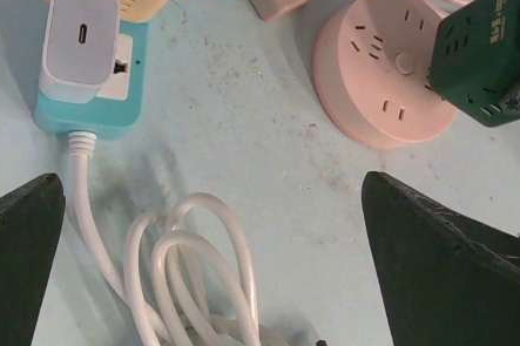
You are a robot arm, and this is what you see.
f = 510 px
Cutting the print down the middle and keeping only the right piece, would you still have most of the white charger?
no
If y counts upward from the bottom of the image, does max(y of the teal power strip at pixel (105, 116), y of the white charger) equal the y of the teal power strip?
no
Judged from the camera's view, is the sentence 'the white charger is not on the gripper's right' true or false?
true
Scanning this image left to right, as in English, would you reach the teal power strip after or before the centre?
before
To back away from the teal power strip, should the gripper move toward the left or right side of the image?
right
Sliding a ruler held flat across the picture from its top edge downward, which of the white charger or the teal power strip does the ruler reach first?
the white charger
